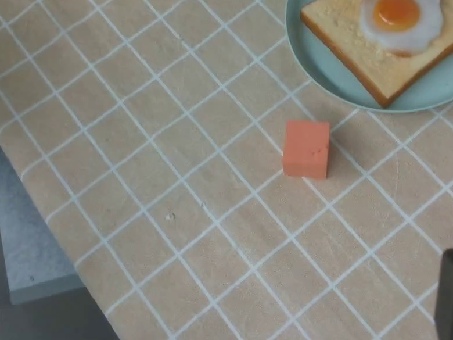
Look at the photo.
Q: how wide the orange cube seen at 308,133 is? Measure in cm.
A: 3.4 cm
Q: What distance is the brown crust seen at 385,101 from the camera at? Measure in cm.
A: 43.1 cm
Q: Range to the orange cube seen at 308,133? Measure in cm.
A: 40.9 cm
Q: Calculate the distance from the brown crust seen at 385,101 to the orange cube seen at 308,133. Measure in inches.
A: 2.9 in
